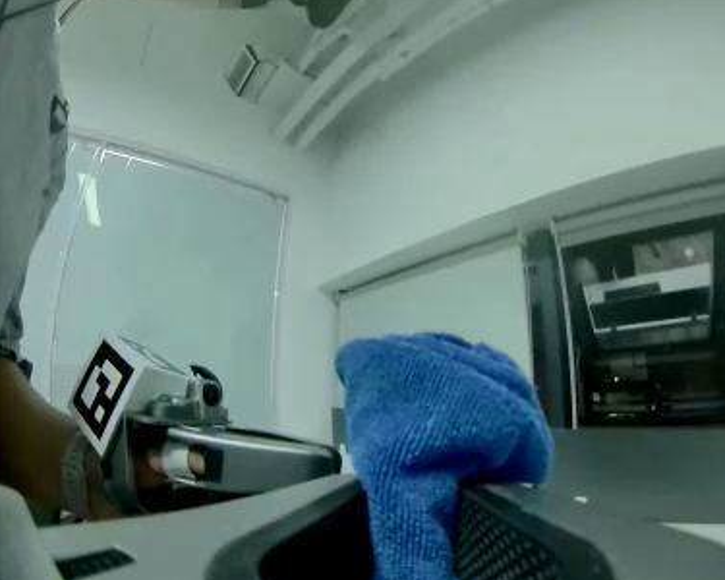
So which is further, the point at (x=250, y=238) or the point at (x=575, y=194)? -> the point at (x=250, y=238)
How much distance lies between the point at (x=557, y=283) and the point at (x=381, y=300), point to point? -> around 95.0 cm
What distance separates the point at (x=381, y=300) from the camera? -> around 166.8 cm
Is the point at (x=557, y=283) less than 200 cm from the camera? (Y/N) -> Y
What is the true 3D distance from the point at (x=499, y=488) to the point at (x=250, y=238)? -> around 191.5 cm
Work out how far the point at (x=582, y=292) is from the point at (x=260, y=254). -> around 174.4 cm
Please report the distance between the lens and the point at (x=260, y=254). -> around 181.3 cm
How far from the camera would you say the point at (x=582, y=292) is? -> around 95.9 cm
